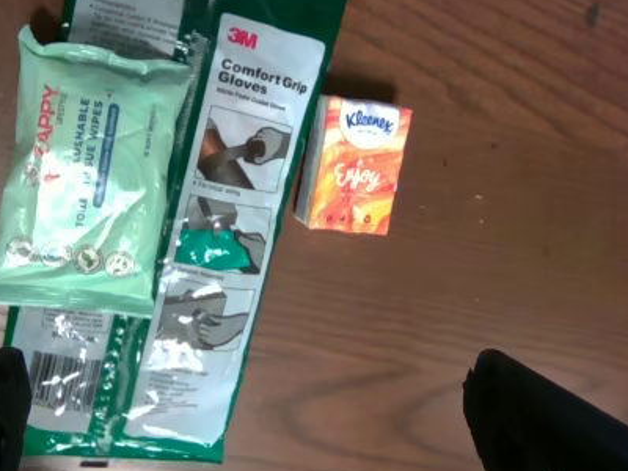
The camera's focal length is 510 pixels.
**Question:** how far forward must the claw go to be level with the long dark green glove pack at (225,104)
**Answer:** About 185 millimetres

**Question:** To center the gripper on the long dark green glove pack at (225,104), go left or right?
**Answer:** Left

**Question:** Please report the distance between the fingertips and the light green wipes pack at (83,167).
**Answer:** About 160 millimetres

